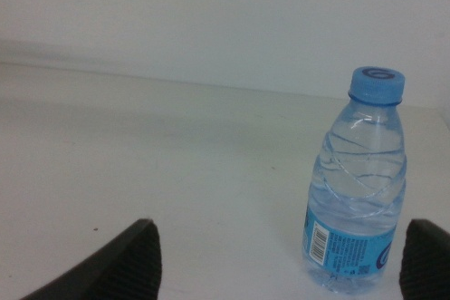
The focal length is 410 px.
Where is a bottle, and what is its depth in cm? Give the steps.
Location: (358, 181)
Endpoints: (313, 169), (404, 189)
Span in the image = sqrt((404 - 313)**2 + (189 - 169)**2) = 93 px
Physical span ~ 6.0 cm
Distance from the camera = focal length * physical span / span in the image = 410 * 6.0 / 93 = 26.5 cm
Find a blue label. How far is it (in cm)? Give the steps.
Location: (349, 255)
Endpoints: (304, 237), (386, 256)
Span in the image = sqrt((386 - 304)**2 + (256 - 237)**2) = 84 px
Physical span ~ 5.7 cm
Distance from the camera = focal length * physical span / span in the image = 410 * 5.7 / 84 = 27.8 cm
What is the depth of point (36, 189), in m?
0.388
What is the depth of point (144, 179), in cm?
41.6
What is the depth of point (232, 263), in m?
0.323
